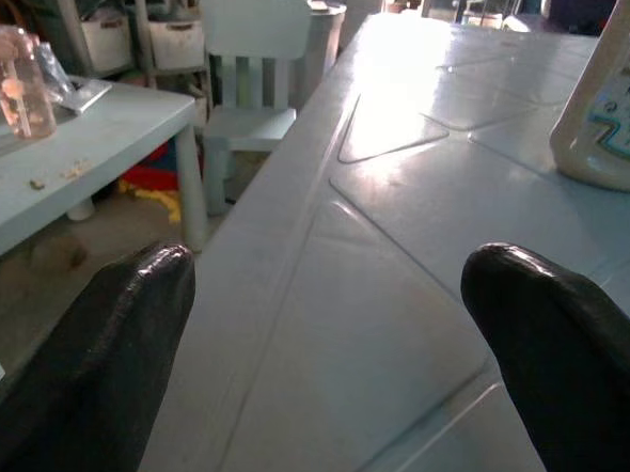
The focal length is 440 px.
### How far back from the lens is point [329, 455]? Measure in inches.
3.9 in

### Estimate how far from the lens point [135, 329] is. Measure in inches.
2.7 in

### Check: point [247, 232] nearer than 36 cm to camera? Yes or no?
yes

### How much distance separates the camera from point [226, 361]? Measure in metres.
0.115 m

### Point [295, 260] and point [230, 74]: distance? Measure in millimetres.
1432 mm

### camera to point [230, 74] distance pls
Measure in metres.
1.446 m

